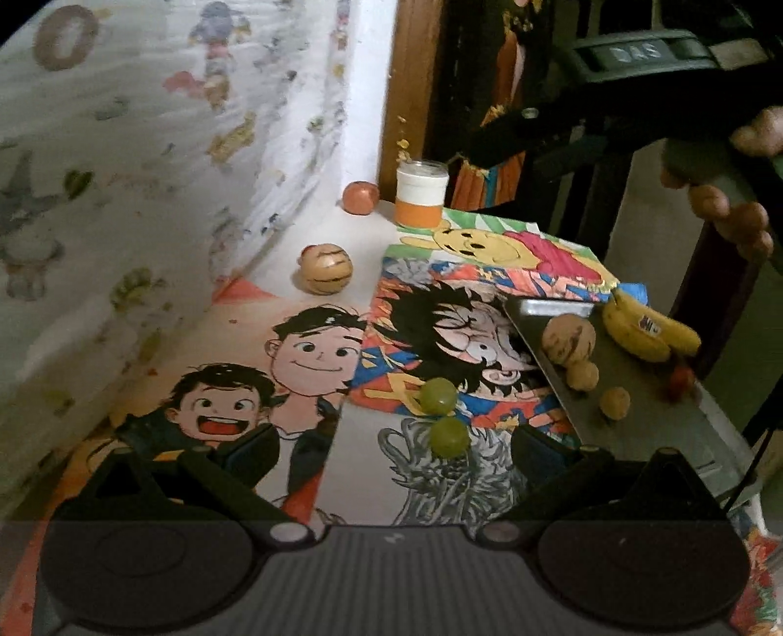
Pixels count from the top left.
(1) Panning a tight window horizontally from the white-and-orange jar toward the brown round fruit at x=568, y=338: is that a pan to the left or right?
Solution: right
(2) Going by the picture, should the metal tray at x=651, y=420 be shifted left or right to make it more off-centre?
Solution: right
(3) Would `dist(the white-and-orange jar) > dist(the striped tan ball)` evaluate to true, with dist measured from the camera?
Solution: yes
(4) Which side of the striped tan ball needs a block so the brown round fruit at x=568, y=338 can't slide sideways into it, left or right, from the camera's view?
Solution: right
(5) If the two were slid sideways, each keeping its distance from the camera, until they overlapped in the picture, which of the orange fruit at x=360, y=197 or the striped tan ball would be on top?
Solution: the striped tan ball
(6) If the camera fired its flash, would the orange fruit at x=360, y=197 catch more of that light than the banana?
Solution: no
